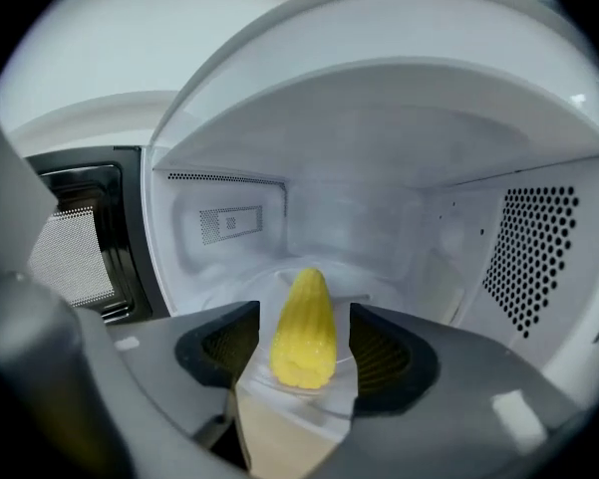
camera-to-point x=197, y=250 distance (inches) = 8.3
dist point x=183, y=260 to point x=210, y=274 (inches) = 2.3
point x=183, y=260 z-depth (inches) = 7.1
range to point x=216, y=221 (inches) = 9.4
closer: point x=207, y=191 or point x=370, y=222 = point x=207, y=191
